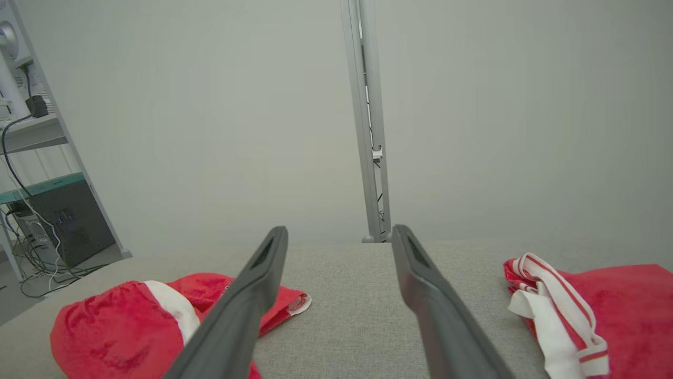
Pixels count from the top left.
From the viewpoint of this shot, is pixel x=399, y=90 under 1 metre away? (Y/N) Y
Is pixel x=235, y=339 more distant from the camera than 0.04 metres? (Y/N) Y
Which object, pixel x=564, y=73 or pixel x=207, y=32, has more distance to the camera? I'd go with pixel x=207, y=32.
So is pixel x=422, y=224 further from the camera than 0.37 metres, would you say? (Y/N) Y
